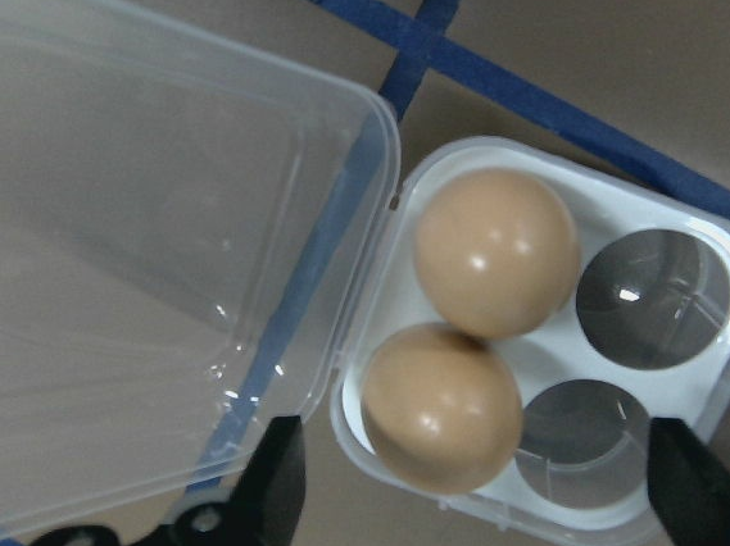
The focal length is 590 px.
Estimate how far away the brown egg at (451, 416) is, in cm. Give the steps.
Real size ≈ 4.2 cm
Opposite edges: (367, 373), (514, 449)
Apparent size = √((514 − 367)² + (449 − 373)²) = 165 px
Distance = focal length × real size / apparent size = 590 × 4.2 / 165 = 15.0 cm
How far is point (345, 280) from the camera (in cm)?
19.1
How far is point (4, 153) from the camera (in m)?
0.188
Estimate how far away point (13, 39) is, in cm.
18.2
